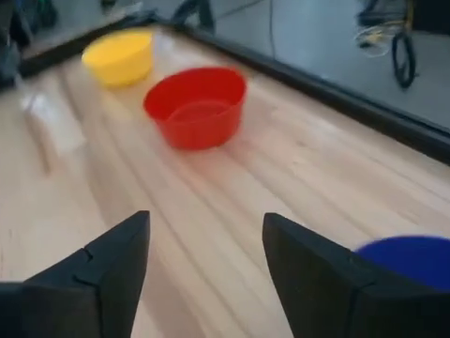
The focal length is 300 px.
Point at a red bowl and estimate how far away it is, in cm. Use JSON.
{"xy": [193, 102], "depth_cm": 39.2}
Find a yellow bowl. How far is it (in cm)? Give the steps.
Position in the image: (110, 51)
Opposite edges: (82, 57), (152, 57)
Size in the image = 152 - 82 = 70 px
True size ~ 11.5 cm
Depth = focal length * true size / size in the image = 300 * 11.5 / 70 = 49.3 cm
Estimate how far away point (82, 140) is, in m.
0.408
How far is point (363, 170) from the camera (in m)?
0.278
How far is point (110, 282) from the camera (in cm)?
6.4
